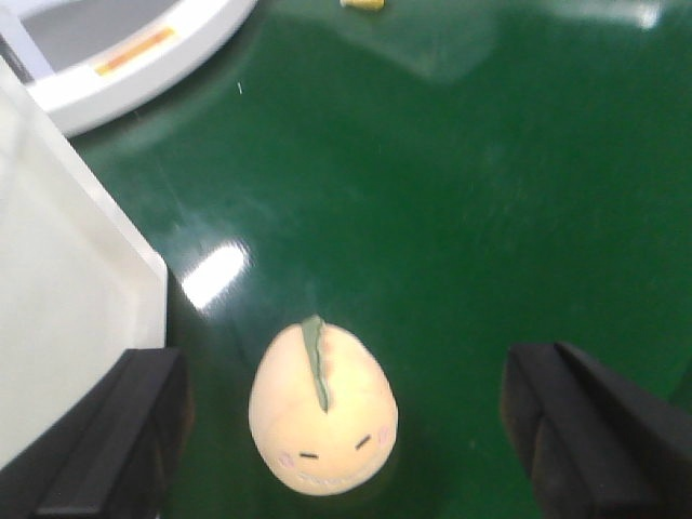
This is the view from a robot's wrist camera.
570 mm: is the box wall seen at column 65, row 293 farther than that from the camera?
No
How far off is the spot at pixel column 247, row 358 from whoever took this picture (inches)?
13.9 in
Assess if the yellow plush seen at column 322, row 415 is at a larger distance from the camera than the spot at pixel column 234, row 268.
No
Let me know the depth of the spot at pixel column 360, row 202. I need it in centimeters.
41.5 cm
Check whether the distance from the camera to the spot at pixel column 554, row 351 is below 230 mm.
Yes
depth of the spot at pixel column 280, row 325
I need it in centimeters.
36.4 cm
